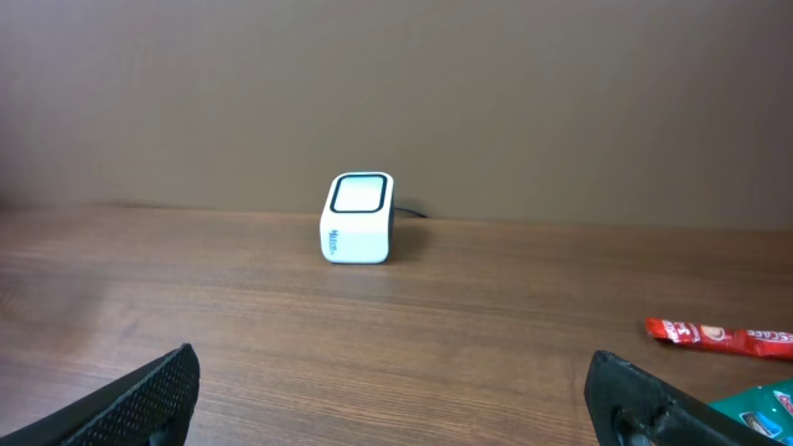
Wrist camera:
How far apart are the jaw tips and the green packet? Give it in cm. Number only. Answer: 29
Lateral shift needed to align the end effector with the red wrapper? Give it in cm. Answer: right by 32
How deep is the red wrapper relative to the fingertips, in the gripper's pointing direction? Give it in cm. Number only. Answer: 20
